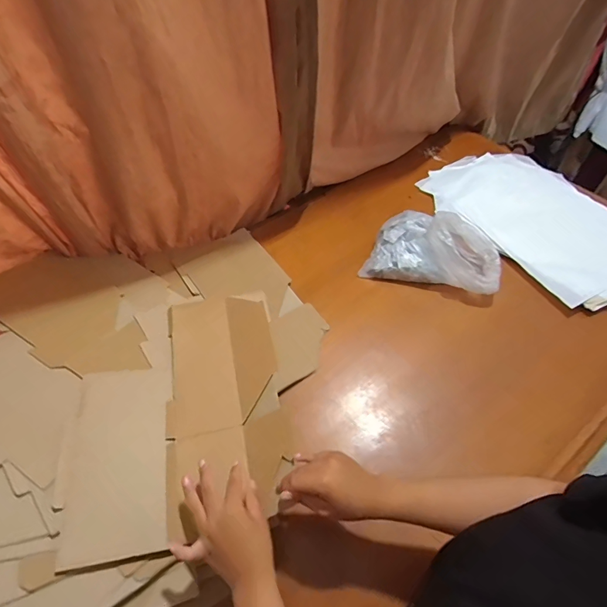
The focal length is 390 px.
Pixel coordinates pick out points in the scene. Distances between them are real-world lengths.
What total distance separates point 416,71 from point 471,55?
0.915 ft

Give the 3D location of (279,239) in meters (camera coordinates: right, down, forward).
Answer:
(-0.058, -0.157, 0.961)

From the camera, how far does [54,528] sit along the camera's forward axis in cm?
48.5

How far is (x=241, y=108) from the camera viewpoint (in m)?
0.698

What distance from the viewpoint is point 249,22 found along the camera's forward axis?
0.596 metres

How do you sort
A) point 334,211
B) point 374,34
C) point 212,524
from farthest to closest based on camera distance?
point 334,211 > point 374,34 > point 212,524

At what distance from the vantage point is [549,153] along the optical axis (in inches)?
77.25

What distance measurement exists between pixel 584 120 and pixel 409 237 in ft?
2.683

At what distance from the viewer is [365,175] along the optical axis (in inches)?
40.09

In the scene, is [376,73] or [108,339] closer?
[108,339]

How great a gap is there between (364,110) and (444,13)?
22.8cm

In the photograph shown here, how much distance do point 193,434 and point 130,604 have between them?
20.9cm

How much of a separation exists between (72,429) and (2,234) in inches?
15.62

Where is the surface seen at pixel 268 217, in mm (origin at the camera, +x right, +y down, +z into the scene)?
(-89, -218, 982)

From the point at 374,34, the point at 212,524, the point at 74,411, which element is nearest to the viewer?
the point at 212,524

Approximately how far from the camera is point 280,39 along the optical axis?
24.88 inches

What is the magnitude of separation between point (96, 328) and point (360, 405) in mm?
486

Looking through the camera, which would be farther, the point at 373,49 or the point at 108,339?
the point at 373,49

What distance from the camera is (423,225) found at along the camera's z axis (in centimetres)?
81.4

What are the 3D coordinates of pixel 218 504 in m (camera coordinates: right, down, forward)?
(-0.103, 0.244, 0.474)

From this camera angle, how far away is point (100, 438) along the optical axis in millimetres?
568

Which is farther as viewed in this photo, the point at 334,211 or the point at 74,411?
the point at 334,211

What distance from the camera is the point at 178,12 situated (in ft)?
1.720
